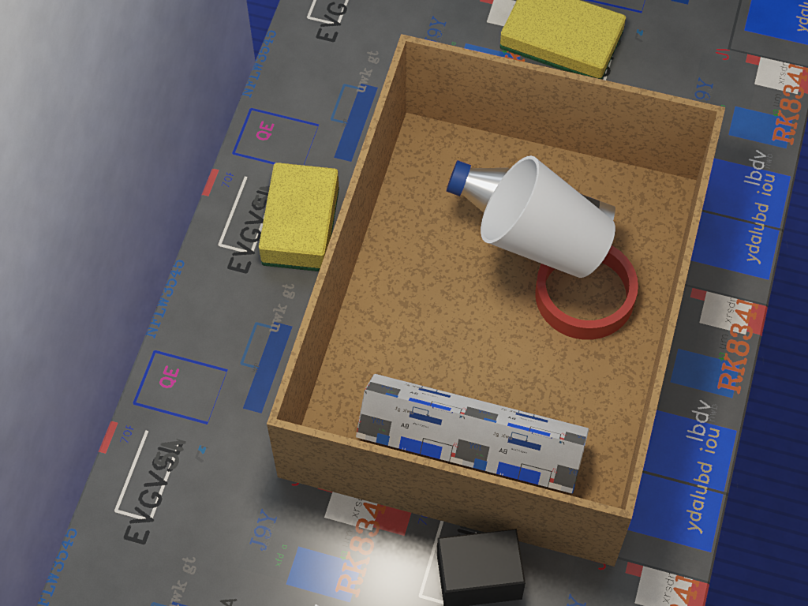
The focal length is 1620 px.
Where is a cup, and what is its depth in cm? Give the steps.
Position in the image: (546, 220)
Edge pixels: (495, 187), (596, 268)
Apparent size = √((596 - 495)² + (268 - 187)²) = 129 px
Real size ≈ 11.5 cm
Distance from the camera = focal length · real size / apparent size = 1620 · 11.5 / 129 = 144.4 cm
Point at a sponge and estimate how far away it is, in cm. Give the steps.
Position in the image: (563, 35)
Edge pixels: (510, 14), (615, 49)
Apparent size = √((615 - 510)² + (49 - 14)²) = 111 px
Real size ≈ 10.9 cm
Distance from the camera = focal length · real size / apparent size = 1620 · 10.9 / 111 = 159.1 cm
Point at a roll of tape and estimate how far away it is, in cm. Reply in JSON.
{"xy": [589, 327], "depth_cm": 145.0}
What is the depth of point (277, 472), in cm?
140.4
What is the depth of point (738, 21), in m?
1.635
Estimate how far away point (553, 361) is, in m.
1.462
